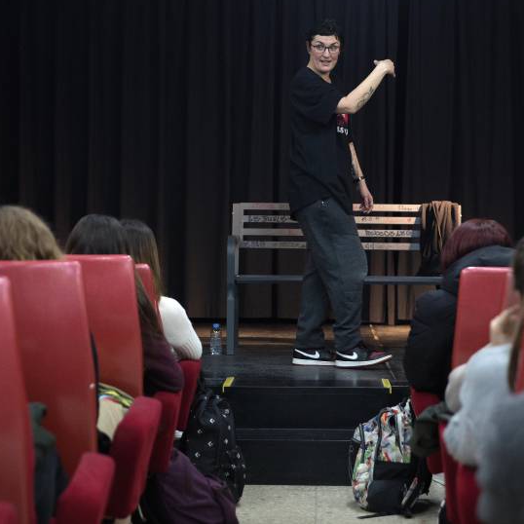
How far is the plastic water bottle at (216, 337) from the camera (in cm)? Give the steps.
Edge pixels: (216, 322), (216, 355)
Actual span ≈ 17.8 cm
Span in the image = 355 - 322 = 33 px
Focal length ≈ 960 px
Distance from the camera = focal length · actual span / span in the image = 960 · 17.8 / 33 = 517.8 cm
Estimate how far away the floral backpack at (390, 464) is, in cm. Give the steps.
Edge pixels: (405, 399), (405, 515)
Actual span ≈ 37.5 cm
Span in the image = 515 - 399 = 116 px
Distance from the camera = focal length · actual span / span in the image = 960 · 37.5 / 116 = 310.3 cm
